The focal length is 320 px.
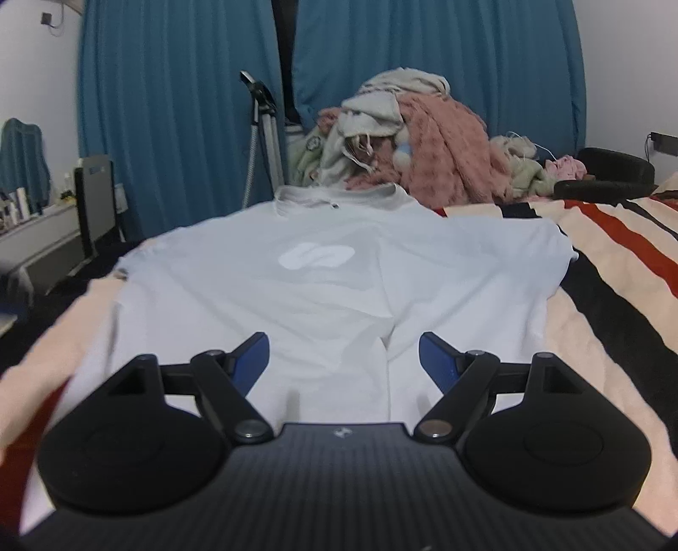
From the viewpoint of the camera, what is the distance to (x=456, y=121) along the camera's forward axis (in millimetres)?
1064

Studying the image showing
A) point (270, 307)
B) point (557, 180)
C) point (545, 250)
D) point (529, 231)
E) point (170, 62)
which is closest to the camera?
point (270, 307)

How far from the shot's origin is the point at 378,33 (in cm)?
129.9

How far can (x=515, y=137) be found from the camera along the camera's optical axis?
1.361 meters

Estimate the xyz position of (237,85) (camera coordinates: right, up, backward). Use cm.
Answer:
(-55.9, 92.7, -139.3)

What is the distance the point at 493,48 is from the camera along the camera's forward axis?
51.43 inches

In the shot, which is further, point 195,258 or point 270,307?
point 195,258

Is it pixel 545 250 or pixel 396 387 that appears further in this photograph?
pixel 545 250

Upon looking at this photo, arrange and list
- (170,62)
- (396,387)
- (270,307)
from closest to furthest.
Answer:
1. (396,387)
2. (270,307)
3. (170,62)

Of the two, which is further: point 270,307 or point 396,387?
point 270,307

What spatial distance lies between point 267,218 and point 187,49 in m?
1.494

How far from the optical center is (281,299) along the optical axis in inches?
13.33

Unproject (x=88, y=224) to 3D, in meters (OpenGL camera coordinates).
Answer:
(-1.063, 0.158, -0.982)

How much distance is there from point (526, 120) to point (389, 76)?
0.905 metres

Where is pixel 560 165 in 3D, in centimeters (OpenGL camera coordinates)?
(105.5, 47.4, -121.9)

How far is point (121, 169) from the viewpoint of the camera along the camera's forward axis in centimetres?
150.0

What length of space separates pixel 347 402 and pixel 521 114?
1877 mm

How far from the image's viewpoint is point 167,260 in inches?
17.85

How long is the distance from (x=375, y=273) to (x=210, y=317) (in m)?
0.197

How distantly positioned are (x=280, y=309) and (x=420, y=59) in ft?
5.281

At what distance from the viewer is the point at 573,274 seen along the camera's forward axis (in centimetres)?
36.3

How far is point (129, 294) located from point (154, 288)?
46mm

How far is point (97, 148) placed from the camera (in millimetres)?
1415
